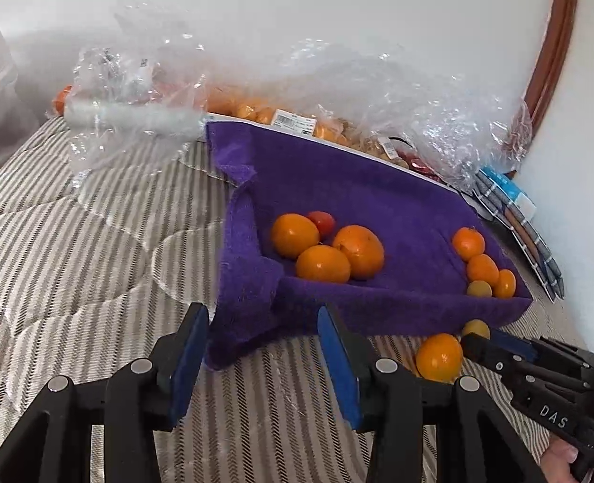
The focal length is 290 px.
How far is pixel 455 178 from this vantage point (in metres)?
0.41

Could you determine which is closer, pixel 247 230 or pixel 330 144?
pixel 247 230

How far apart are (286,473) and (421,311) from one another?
0.13 meters

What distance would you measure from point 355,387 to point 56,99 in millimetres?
411

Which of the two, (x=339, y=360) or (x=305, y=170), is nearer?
(x=339, y=360)

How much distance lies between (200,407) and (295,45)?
0.46 metres

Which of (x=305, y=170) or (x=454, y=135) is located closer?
(x=305, y=170)

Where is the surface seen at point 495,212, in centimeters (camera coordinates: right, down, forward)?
(36.4, -5.0, 43.9)

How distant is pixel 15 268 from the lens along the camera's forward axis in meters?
0.12

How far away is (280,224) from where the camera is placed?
197mm

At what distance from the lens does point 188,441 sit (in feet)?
0.33

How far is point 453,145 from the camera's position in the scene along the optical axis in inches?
16.53

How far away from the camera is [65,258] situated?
13.9 centimetres

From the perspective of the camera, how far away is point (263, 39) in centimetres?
35.8

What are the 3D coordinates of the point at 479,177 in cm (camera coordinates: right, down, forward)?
(33.5, -11.2, 44.7)

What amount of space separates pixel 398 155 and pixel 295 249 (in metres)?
0.33

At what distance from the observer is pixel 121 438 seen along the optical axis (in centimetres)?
4.5
